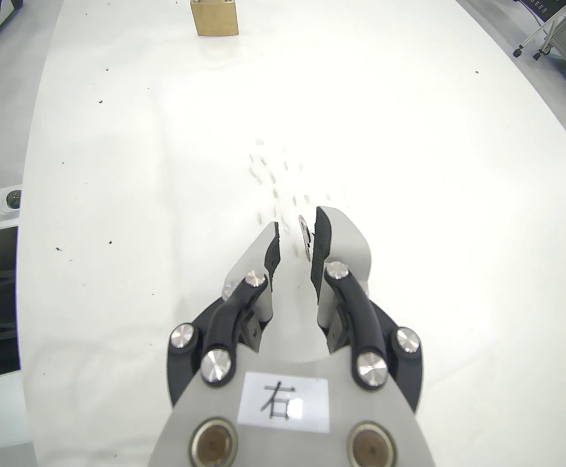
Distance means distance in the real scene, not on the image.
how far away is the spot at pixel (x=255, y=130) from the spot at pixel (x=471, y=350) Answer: about 24.1 cm
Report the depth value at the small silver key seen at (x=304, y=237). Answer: about 15.7 cm
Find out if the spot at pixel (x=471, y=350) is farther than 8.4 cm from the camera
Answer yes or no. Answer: yes
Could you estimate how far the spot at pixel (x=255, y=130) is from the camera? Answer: about 18.6 cm
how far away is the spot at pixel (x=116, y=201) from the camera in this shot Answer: about 15.7 cm
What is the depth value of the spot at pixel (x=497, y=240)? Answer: about 17.3 cm
